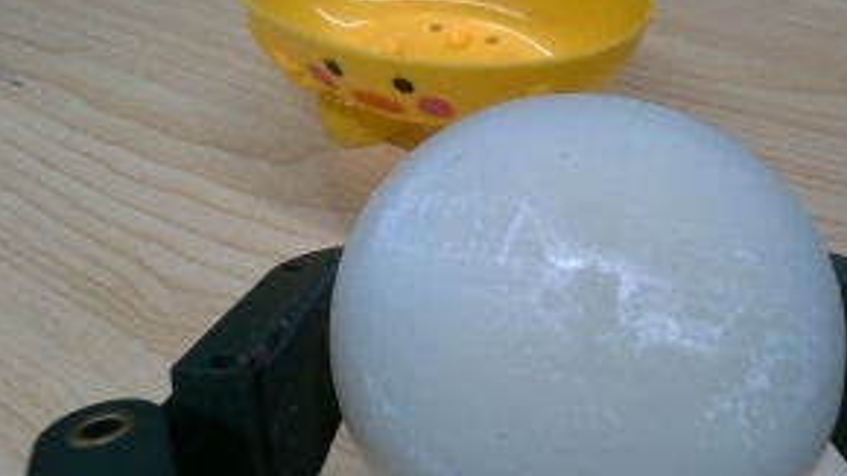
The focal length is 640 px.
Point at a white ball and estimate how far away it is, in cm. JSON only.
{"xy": [588, 340], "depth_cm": 7.0}
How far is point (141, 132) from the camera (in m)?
0.229
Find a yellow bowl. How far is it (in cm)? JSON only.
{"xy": [439, 16], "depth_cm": 21.6}
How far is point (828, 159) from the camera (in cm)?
20.3
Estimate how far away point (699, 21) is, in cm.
24.3
